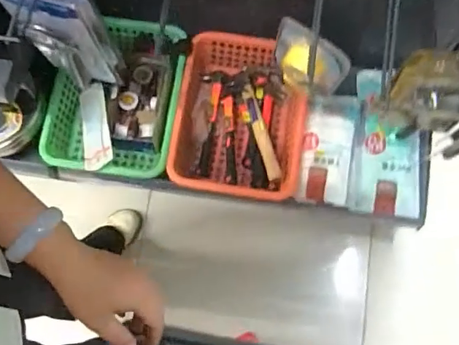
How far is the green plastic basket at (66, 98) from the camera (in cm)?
115.9
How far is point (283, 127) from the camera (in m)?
1.121
